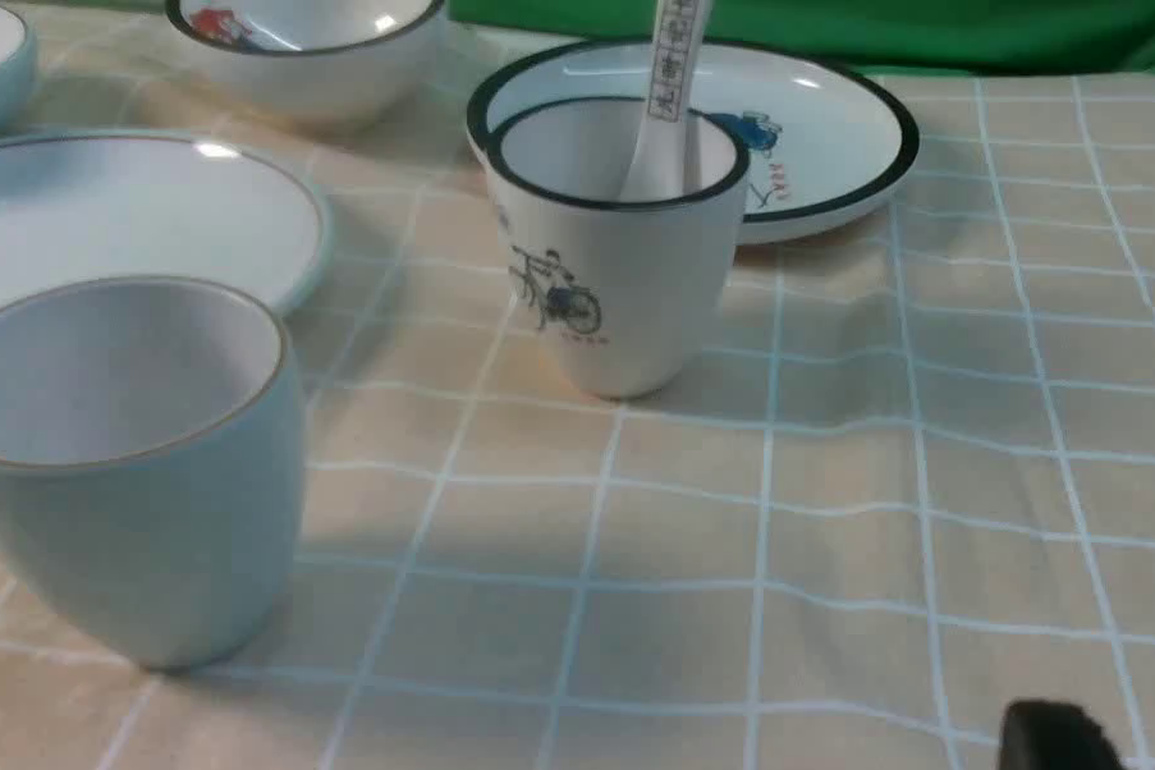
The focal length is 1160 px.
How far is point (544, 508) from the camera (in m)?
0.331
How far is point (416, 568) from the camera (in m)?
0.309
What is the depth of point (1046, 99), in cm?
58.8
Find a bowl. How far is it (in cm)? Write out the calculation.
Location: (316, 59)
Edges: (191, 63), (427, 63)
Apparent span = 427 - 191 = 236 px
True span ≈ 9.0 cm
Distance from the camera = focal length * true span / apparent span = 1160 * 9.0 / 236 = 44.2 cm
